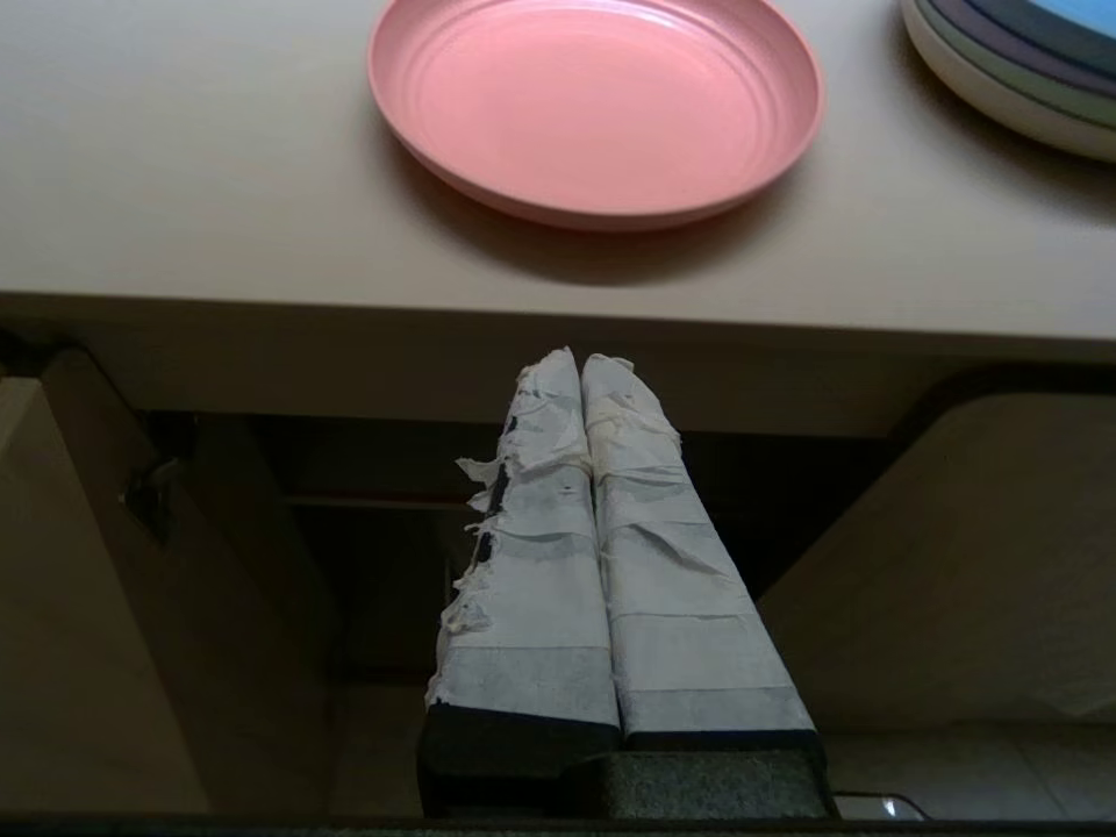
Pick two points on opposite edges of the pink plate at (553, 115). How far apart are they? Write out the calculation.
Real size ≈ 18.1 cm
Edge pixels: (384, 115), (822, 115)
Size in pixels = 822 − 384 = 438 px
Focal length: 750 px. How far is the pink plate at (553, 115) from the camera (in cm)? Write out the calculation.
Distance from the camera = focal length × real size ÷ size in pixels = 750 × 18.1 ÷ 438 = 31.0 cm
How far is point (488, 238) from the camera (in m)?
0.294
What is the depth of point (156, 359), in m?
0.318
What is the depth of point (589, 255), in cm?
29.2
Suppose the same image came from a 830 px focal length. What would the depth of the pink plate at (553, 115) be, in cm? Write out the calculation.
Distance from the camera = focal length × real size ÷ size in pixels = 830 × 18.1 ÷ 438 = 34.3 cm
